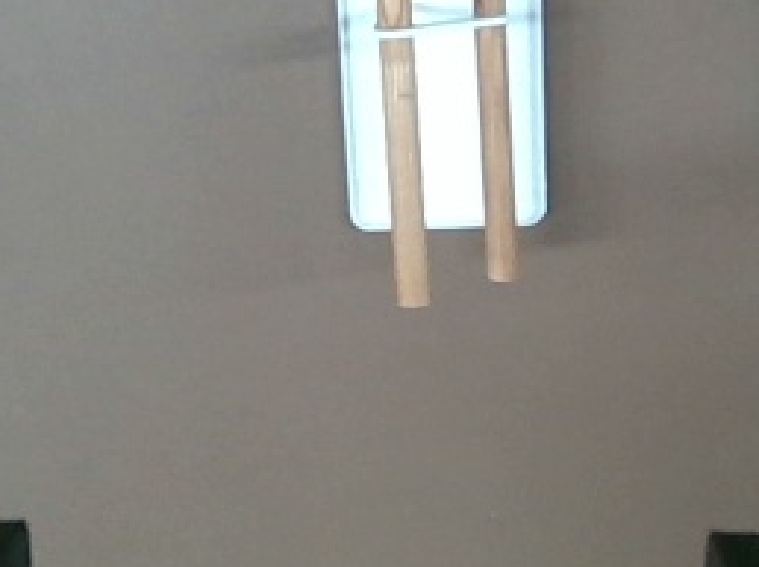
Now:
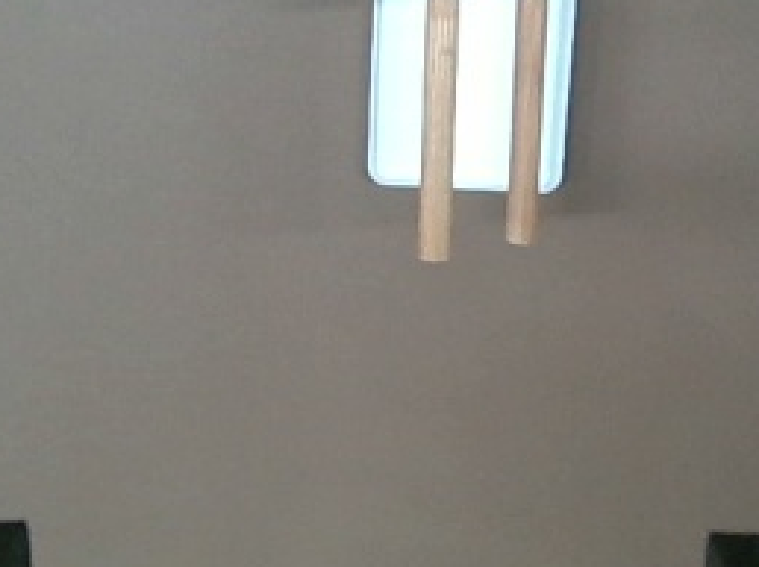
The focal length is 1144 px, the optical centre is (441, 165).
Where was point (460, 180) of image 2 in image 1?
[434, 222]
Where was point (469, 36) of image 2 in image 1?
[426, 78]
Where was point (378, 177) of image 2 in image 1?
[360, 224]
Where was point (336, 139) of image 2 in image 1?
[316, 189]
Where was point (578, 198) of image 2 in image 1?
[562, 228]
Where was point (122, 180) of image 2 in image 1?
[108, 248]
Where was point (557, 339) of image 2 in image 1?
[557, 371]
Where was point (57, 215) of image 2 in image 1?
[47, 288]
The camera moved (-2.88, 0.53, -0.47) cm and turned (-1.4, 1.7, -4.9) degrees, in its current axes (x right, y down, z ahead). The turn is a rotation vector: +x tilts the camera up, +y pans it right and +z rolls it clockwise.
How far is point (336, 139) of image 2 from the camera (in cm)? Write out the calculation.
Same point in image 1: (316, 189)
Lens distortion: small
Corrected for the turn = (316, 189) rotated by (1.4, -1.7, 4.9) degrees = (281, 149)
Disparity in x = 281 - 336 = -55 px
Pixels from centre = 281 - 441 = -160 px
Depth = (focal length · move right - pixels from centre · move ahead) / disparity = (1144 · (-2.88) - (-160) · (-0.47)) / (-55) = (-3294.72 - 75.2) / (-55) = -3369.92 / (-55) = 61.3 cm
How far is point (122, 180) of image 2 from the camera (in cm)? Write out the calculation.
Same point in image 1: (108, 248)
Lens distortion: small
Corrected for the turn = (108, 248) rotated by (1.4, -1.7, 4.9) degrees = (67, 190)
Disparity in x = 67 - 122 = -55 px
Pixels from centre = 67 - 441 = -374 px
Depth = (focal length · move right - pixels from centre · move ahead) / disparity = (1144 · (-2.88) - (-374) · (-0.47)) / (-55) = (-3294.72 - 175.78) / (-55) = -3470.5 / (-55) = 63.1 cm
